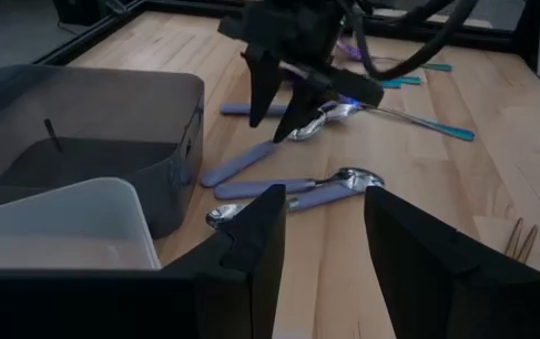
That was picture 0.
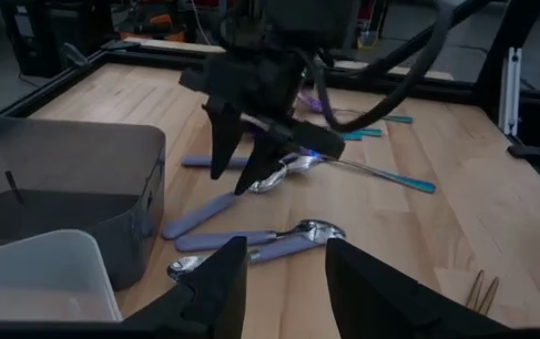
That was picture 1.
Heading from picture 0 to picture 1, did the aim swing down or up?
up
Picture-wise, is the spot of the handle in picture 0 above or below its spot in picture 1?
above
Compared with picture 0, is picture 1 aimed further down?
no
